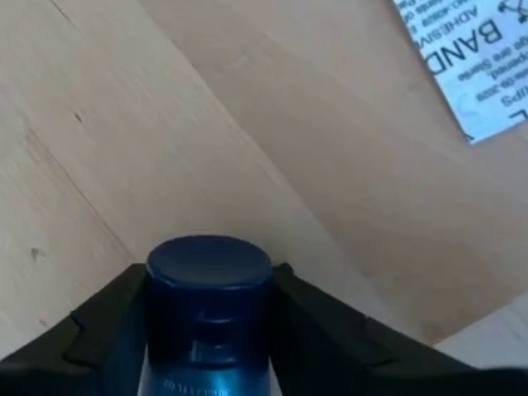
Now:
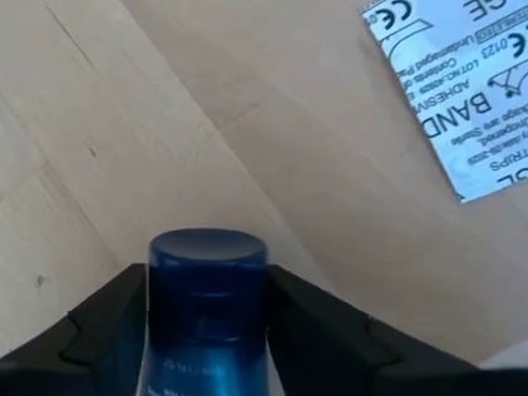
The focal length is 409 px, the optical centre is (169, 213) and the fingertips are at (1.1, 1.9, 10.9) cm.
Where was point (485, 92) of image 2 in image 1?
[496, 18]
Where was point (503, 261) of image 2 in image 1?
[516, 203]
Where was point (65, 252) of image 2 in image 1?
[58, 223]
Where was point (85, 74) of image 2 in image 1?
[64, 33]
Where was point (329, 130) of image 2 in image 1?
[325, 75]
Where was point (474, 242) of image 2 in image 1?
[485, 185]
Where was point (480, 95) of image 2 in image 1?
[490, 23]
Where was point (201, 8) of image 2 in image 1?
out of view
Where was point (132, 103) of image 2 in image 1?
[115, 61]
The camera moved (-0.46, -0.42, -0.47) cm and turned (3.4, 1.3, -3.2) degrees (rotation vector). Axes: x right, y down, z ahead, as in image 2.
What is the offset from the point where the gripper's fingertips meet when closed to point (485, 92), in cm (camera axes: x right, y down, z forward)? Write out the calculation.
Same point in image 1: (496, 18)
Lens distortion: small
Corrected for the turn = (496, 18) rotated by (-3.4, -1.3, 3.2) degrees = (483, 67)
Parallax in y = 67 - 92 = -25 px
Pixels from centre = 67 - 213 = -146 px
Depth = (focal length * move down - pixels from centre * move ahead) / parallax = (409 * (-0.42) - (-146) * (-0.47)) / (-25) = (-171.78 - 68.62) / (-25) = -240.4 / (-25) = 9.6 cm
Right of the camera: about 7.6 cm
Down from the camera: about -2.9 cm
Offset = (right, down, depth) - fingertips = (7.6, -2.9, 9.6) - (1.1, 1.9, 10.9) = (6.5, -4.8, -1.3) cm
Between the fingers? no
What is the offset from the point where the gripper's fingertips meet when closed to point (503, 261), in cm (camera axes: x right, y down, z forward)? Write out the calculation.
Same point in image 1: (516, 203)
Lens distortion: small
Corrected for the turn = (516, 203) rotated by (-3.4, -1.3, 3.2) degrees = (500, 246)
Parallax in y = 246 - 261 = -15 px
Pixels from centre = 246 - 213 = 33 px
Depth = (focal length * move down - pixels from centre * move ahead) / parallax = (409 * (-0.42) - 33 * (-0.47)) / (-15) = (-171.78 - (-15.51)) / (-15) = -156.27 / (-15) = 10.4 cm
Right of the camera = (x - centre x) * depth / focal length = (503 - 169) * 10.4 / 409 = 8.5 cm
Down from the camera = (y - centre y) * depth / focal length = (261 - 213) * 10.4 / 409 = 1.2 cm
Offset = (right, down, depth) - fingertips = (8.5, 1.2, 10.4) - (1.1, 1.9, 10.9) = (7.4, -0.7, -0.5) cm
Between the fingers? no
